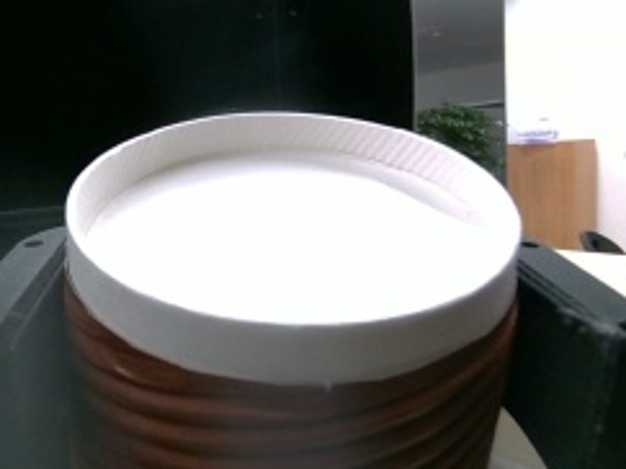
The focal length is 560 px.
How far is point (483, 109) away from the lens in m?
4.912

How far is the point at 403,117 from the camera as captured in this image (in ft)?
4.536

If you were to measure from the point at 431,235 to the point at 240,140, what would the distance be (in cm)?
4.2

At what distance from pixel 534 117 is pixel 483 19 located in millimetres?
919

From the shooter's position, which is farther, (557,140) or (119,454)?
(557,140)

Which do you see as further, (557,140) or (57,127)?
(557,140)

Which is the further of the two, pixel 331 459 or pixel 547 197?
pixel 547 197

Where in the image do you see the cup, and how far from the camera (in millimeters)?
[292,331], 61 millimeters

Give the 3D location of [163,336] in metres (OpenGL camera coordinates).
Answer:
(-0.017, -0.012, -0.062)

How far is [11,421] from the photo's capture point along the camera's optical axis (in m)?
0.063

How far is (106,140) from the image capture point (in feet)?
4.286

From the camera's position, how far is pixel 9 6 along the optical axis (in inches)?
43.43

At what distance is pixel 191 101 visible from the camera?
1.454m

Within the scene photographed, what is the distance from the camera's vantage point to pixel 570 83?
14.400ft

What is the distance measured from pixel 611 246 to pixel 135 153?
2.393 metres

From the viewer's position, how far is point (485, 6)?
4.733m

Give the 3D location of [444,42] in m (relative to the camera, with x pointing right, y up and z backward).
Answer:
(1.084, 1.627, -4.931)

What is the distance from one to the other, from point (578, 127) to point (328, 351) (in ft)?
15.542
